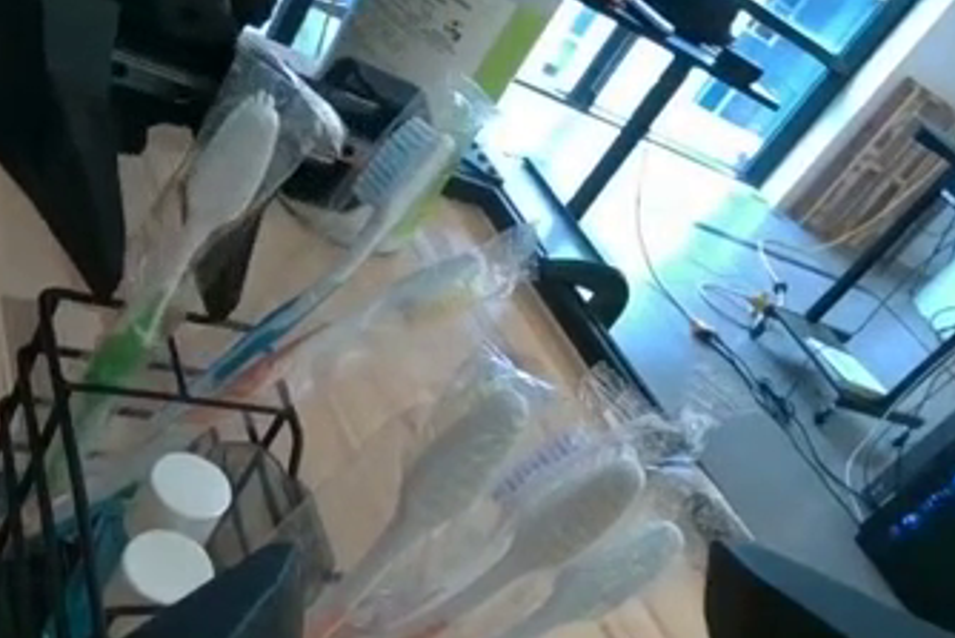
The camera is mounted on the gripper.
Q1. How much does the wrist need to advance for the fingertips to be even with the green wrapped toothbrush seen at (x=164, y=304)?
A: 7.4 cm
B: 13.1 cm
A1. B

Q2. Is the green wrapped toothbrush seen at (x=164, y=304) located on the left relative to the gripper in this image?
A: Yes
B: No
A2. A

